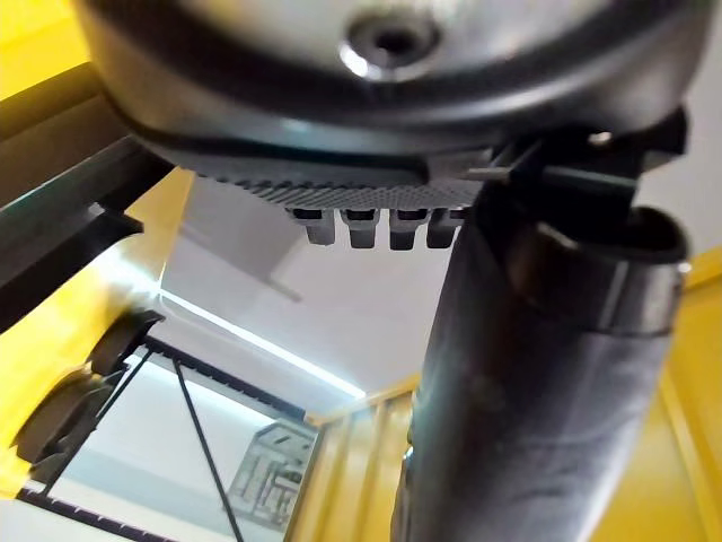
**Question:** Which is more close to camera, pixel <90, 378> or pixel <305, 113>?
**Answer:** Out of pixel <90, 378> and pixel <305, 113>, closest to the camera is pixel <305, 113>.

**Question:** Report the depth value at pixel <666, 120>.
**Answer:** Seen from the camera, pixel <666, 120> lies at a depth of 4.5 cm.

**Question:** For this image, determine the depth of pixel <433, 204>.
**Answer:** Pixel <433, 204> has a depth from the camera of 7.9 cm.

**Question:** From where the camera stands, is pixel <63, 203> or pixel <612, 247> closer?
**Answer:** In the comparison between pixel <63, 203> and pixel <612, 247>, the closer to the camera is pixel <612, 247>.

